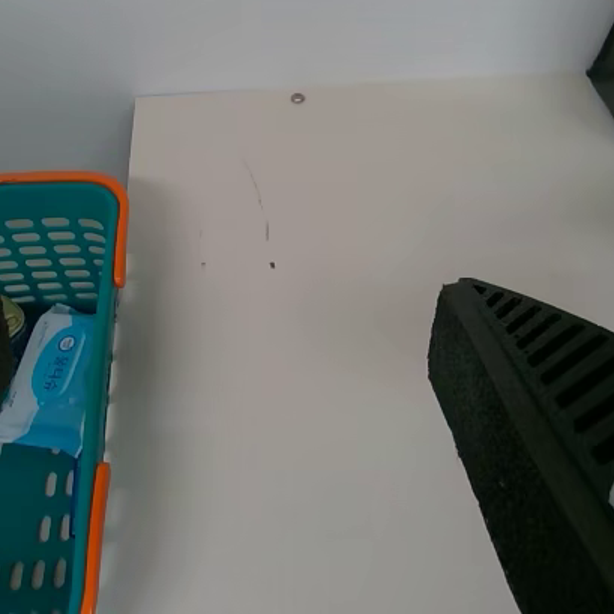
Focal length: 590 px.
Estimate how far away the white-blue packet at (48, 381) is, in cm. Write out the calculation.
True size ≈ 13.3 cm
Edges: (36, 446), (63, 306)
Apparent size = √((63 − 36)² + (446 − 306)²) = 143 px
Distance from the camera = focal length × true size ÷ apparent size = 590 × 13.3 ÷ 143 = 54.9 cm
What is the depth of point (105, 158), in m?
0.677
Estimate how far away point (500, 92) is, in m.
0.604
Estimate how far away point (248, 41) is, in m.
0.566
